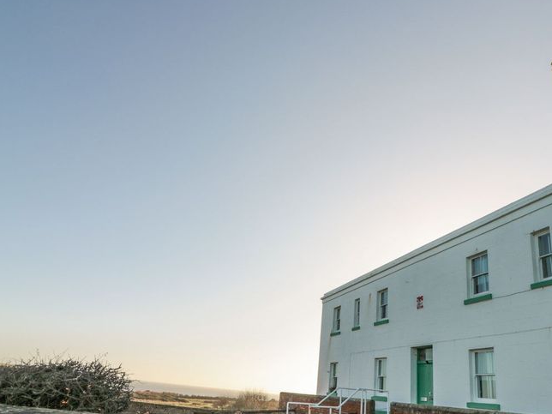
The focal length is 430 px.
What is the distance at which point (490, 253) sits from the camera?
40.7 feet

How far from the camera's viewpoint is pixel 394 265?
17.3 m

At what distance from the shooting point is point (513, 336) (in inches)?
426

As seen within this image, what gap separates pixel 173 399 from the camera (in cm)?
2514

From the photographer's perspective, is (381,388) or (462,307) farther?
(381,388)

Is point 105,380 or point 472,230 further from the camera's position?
point 472,230

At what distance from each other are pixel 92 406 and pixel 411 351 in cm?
1262

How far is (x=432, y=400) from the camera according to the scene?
13.4 metres

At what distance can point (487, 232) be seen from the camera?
12.8 m

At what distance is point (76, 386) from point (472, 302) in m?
11.2

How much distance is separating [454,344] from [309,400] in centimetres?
813

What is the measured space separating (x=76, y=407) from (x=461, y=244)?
1221cm

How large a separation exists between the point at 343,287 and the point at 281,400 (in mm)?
6393

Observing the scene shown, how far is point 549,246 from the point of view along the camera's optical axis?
10.8m

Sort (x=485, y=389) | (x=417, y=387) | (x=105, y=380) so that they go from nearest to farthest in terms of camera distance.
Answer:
(x=105, y=380), (x=485, y=389), (x=417, y=387)

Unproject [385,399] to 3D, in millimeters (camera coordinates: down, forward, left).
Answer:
(7425, 15737, -4218)

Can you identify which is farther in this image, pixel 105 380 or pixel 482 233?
pixel 482 233

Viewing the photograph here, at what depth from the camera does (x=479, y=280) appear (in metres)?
12.8

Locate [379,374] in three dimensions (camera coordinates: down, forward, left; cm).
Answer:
(692, 1695, -427)

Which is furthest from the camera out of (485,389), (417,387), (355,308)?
(355,308)

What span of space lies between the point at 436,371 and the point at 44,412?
1311cm

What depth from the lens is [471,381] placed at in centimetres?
1183

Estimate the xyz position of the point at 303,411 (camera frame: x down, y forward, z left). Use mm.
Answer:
(8443, 16926, -1120)
